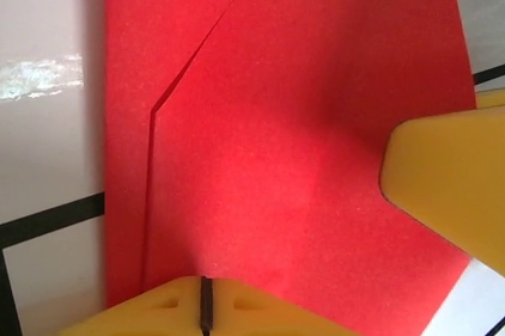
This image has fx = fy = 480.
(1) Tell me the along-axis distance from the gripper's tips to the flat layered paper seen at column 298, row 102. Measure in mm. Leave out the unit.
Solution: 24
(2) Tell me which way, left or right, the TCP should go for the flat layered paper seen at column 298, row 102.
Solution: right
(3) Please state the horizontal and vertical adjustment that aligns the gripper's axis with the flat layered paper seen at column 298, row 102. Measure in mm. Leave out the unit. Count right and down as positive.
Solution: (19, -33)
